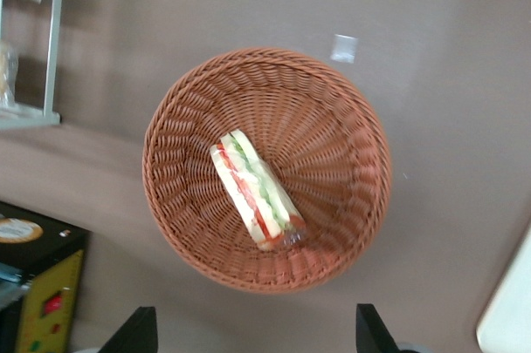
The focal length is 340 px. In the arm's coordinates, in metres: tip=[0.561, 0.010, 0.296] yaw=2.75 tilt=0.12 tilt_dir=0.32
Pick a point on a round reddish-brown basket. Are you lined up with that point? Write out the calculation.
Round reddish-brown basket: pixel (347, 129)
Spot straight below the gripper: (289, 174)
Gap right in the picture ≈ 0.071 m
Gap up in the picture ≈ 0.056 m
Picture right, in the arm's axes = (cos(yaw), sin(yaw)) = (cos(2.75), sin(2.75)) = (-0.924, 0.382)
Picture up, in the arm's axes = (-sin(yaw), cos(yaw)) = (-0.382, -0.924)
Move = gap right × picture right + gap up × picture up = 0.071 × (-0.924, 0.382) + 0.056 × (-0.382, -0.924) = (-0.087, -0.025) m
New position = tip + move = (0.561, 0.010) + (-0.087, -0.025) = (0.474, -0.015) m
Distance to move = √((-0.087)² + (-0.025)²) = 0.091 m
Lined up (within 0.02 m)? 0.091 ≥ 0.02, so no
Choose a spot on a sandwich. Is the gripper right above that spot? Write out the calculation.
Sandwich: pixel (257, 191)
Spot straight below the gripper: (289, 174)
Gap right in the picture ≈ -0.028 m
Gap up in the picture ≈ -0.001 m
Picture right, in the arm's axes = (cos(yaw), sin(yaw)) = (cos(2.75), sin(2.75)) = (-0.924, 0.382)
Picture up, in the arm's axes = (-sin(yaw), cos(yaw)) = (-0.382, -0.924)
Move = gap right × picture right + gap up × picture up = -0.028 × (-0.924, 0.382) + (-0.001) × (-0.382, -0.924) = (0.026, -0.010) m
New position = tip + move = (0.561, 0.010) + (0.026, -0.010) = (0.587, 0.000) m
Distance to move = √(0.026² + (-0.010)²) = 0.028 m
Lined up (within 0.02 m)? 0.028 ≥ 0.02, so no
